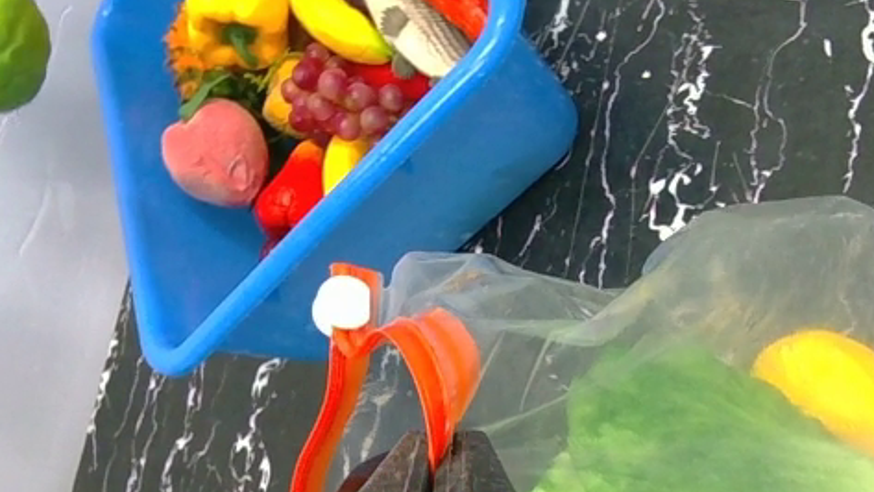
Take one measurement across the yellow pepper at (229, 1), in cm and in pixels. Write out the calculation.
Actual size ≈ 6.8 cm
Endpoints: (185, 1), (287, 1)
Size in the image = 287 - 185 = 102 px
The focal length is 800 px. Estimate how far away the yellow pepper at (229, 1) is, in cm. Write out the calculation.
Distance from the camera = focal length × actual size / size in the image = 800 × 6.8 / 102 = 53.3 cm
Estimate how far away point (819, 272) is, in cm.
36.4
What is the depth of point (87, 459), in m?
0.753
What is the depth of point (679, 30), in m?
0.461
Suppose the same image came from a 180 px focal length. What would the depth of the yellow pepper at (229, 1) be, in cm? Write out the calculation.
Distance from the camera = focal length × actual size / size in the image = 180 × 6.8 / 102 = 12.0 cm
